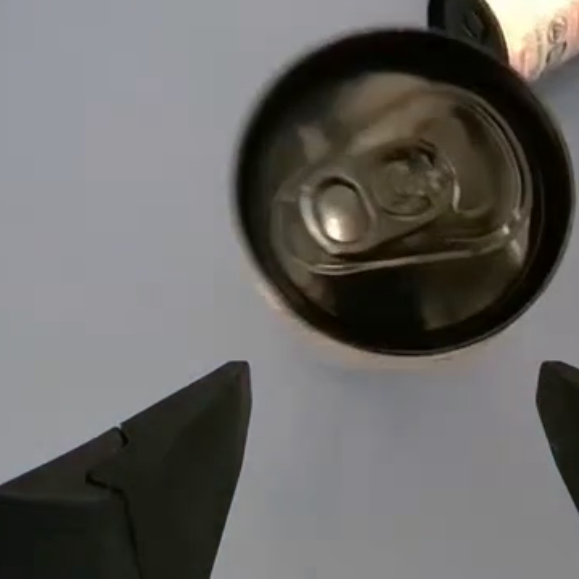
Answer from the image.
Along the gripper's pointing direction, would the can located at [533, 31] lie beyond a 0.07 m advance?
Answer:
yes
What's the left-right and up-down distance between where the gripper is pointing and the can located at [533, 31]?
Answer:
0.063 m to the right, 0.083 m up
